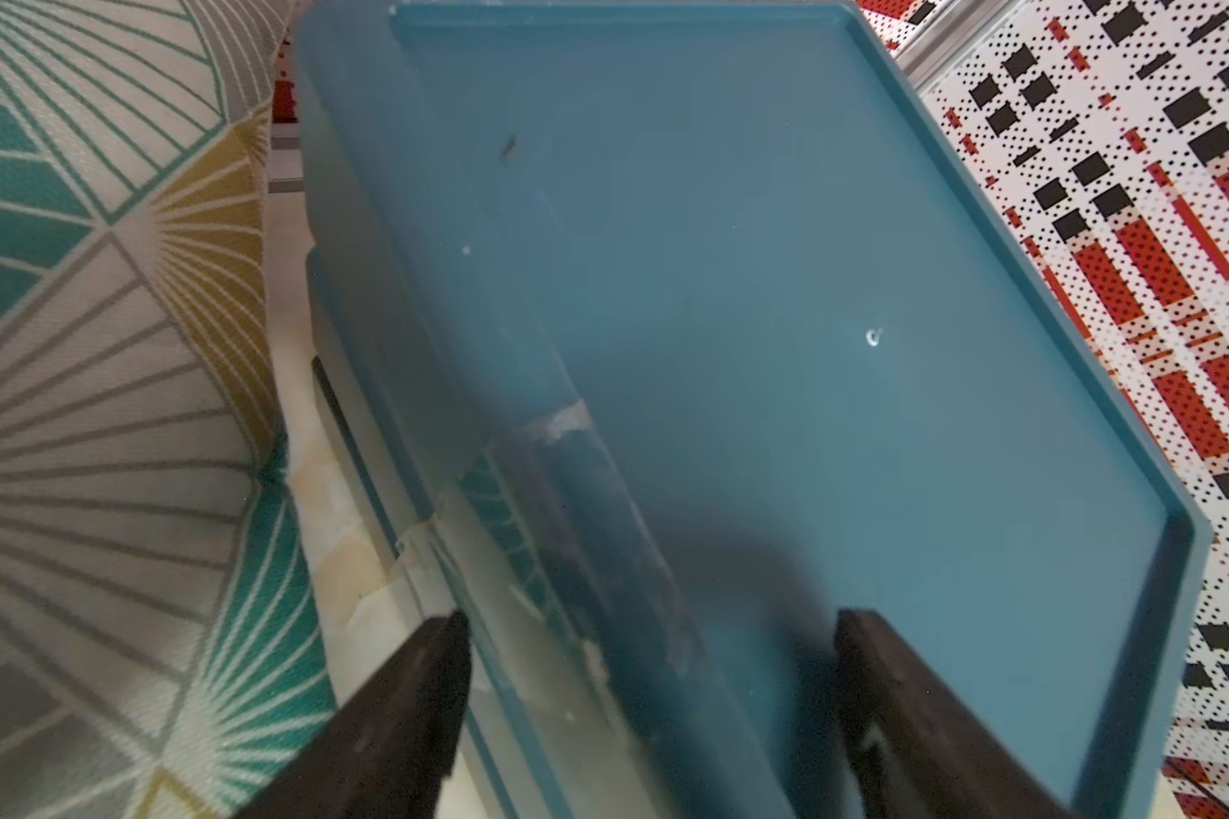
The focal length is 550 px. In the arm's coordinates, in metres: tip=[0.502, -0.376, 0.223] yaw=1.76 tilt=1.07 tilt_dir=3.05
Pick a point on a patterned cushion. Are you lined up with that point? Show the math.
Patterned cushion: pixel (89, 671)
Going straight down, the gripper lands at: (647, 642)
Error right in the image ~ -0.092 m
Error up in the image ~ -0.004 m
Image right, in the arm's axes = (cos(yaw), sin(yaw)) = (cos(1.76), sin(1.76)) = (-0.188, 0.982)
Image up, in the arm's axes = (-sin(yaw), cos(yaw)) = (-0.982, -0.188)
Move = error right * image right + error up * image up = -0.092 * (-0.188, 0.982) + (-0.004) * (-0.982, -0.188) = (0.021, -0.090) m
Target = tip + move = (0.502, -0.376) + (0.021, -0.090) = (0.523, -0.466) m
Distance to move = sqrt(0.021**2 + (-0.090)**2) = 0.092 m
Lined up (within 0.02 m)? 0.092 >= 0.02, so no
